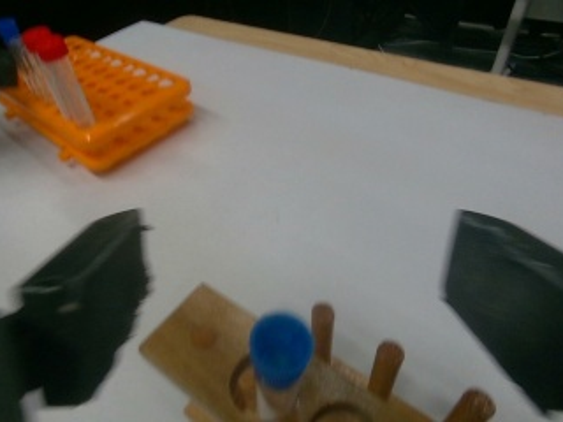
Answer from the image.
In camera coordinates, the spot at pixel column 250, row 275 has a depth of 25.7 cm.
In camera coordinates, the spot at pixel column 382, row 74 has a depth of 47.7 cm.
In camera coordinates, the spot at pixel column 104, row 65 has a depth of 40.5 cm.
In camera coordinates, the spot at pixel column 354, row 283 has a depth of 24.9 cm.
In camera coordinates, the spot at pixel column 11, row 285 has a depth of 26.1 cm.
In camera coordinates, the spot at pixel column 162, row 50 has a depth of 53.9 cm.
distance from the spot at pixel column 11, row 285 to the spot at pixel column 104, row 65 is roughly 25.7 cm
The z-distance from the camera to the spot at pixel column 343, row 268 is 25.7 cm.
